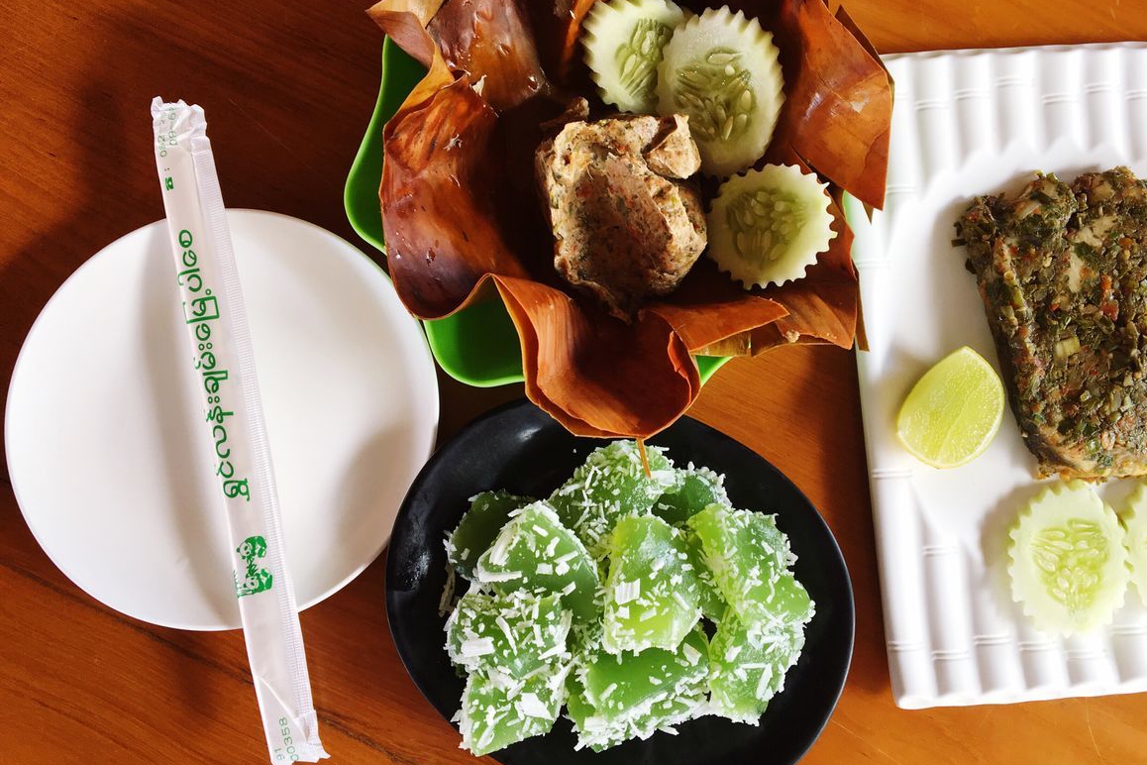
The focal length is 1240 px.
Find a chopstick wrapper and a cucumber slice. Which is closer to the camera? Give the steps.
Chopstick wrapper: pixel (236, 428), depth ≈ 43.9 cm
Cucumber slice: pixel (723, 87), depth ≈ 39.8 cm
Depths: 39.8 < 43.9
Answer: cucumber slice
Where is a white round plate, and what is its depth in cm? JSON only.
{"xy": [157, 438], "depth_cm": 44.5}
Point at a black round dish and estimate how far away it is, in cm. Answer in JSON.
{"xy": [657, 758], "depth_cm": 45.2}
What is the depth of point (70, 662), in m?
0.466
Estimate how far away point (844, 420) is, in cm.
48.5
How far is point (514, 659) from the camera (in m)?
0.417
